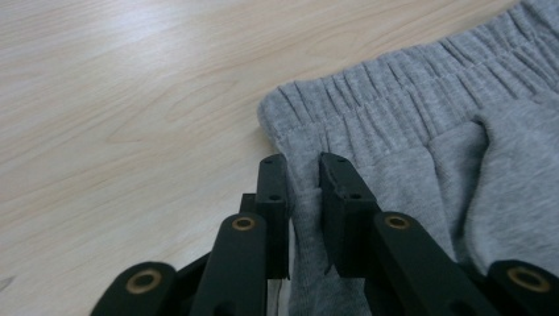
I need the actual distance from the waistband at [410, 86] to point [499, 44], not the on-screen one. Measure in cm. Reply in plain English.
The straight-line distance between the waistband at [410, 86] and point [499, 44] is 6.4 centimeters.
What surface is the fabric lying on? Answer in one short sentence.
It is lying on a light wood-grain surface.
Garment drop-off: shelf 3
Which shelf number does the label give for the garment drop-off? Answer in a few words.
Shelf 3
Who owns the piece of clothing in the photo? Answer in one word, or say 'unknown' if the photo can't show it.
Unknown
Has the waistband at [410, 86] got more than 7 centimeters of space between it and the camera? Write 1 for yes and 0 for no.
1
From where the camera is, is point [59, 17] the more distant one compared to point [313, 77]? Write 1 for yes and 0 for no.
1
Nearer to camera: point [295, 260], or point [499, 44]? Reply in plain English.
Of point [295, 260] and point [499, 44], the camera is closer to point [295, 260].
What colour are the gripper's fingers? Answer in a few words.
Black
